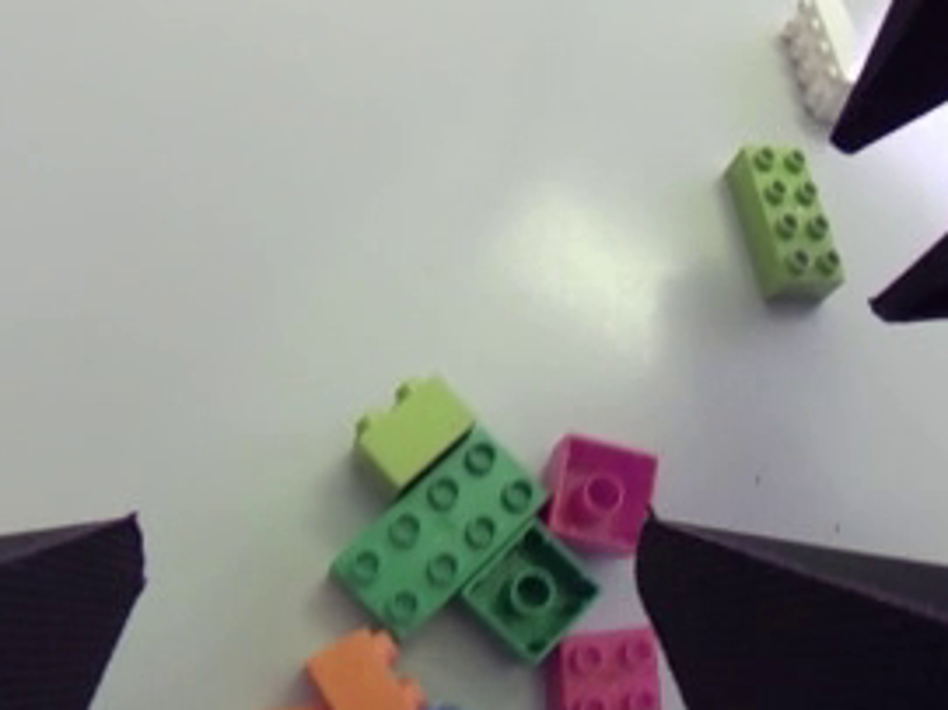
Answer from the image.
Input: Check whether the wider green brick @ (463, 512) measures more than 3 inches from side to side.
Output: no
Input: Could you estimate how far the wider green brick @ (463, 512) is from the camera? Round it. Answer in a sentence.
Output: The wider green brick @ (463, 512) is at a depth of 9 inches.
